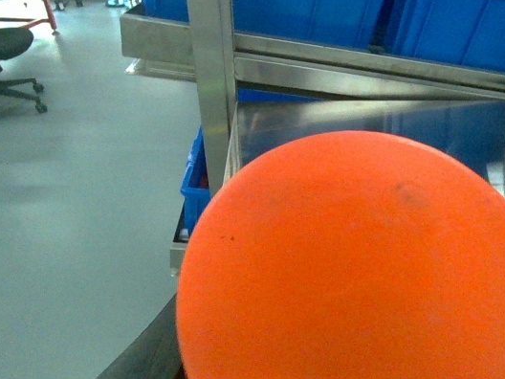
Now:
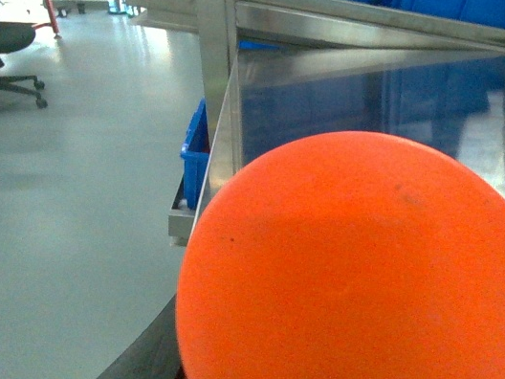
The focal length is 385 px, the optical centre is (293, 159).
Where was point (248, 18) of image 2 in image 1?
[247, 70]
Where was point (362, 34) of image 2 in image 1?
[363, 85]
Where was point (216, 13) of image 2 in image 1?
[215, 69]
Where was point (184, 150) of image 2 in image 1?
[184, 186]
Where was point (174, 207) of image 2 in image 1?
[175, 239]
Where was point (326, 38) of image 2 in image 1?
[326, 89]
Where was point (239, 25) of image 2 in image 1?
[238, 77]
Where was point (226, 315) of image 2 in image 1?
on the gripper
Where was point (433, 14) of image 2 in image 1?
[435, 59]
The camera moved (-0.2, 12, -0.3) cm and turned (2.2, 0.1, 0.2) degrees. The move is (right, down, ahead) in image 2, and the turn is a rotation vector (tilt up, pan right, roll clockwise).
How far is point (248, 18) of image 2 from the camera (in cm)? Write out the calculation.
Same point in image 1: (247, 70)
Lens distortion: small
With the camera's turn undone = (247, 70) rotated by (-2.2, -0.1, -0.2) degrees = (246, 86)
Parallax in y = 86 − 18 = 68 px
Pixels from centre = 86 − 159 = -73 px
Depth = (focal length × move down − pixels from centre × move ahead) / parallax = (385 × 12 − (-73) × (-0.3)) / 68 = (4620 − 21.9) / 68 = 4598.1 / 68 = 67.6 cm
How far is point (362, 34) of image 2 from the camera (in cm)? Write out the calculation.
Same point in image 1: (363, 85)
Lens distortion: small
With the camera's turn undone = (363, 85) rotated by (-2.2, -0.1, -0.2) degrees = (362, 100)
Parallax in y = 100 − 34 = 66 px
Pixels from centre = 100 − 159 = -59 px
Depth = (focal length × move down − pixels from centre × move ahead) / parallax = (385 × 12 − (-59) × (-0.3)) / 66 = (4620 − 17.7) / 66 = 4602.3 / 66 = 69.7 cm
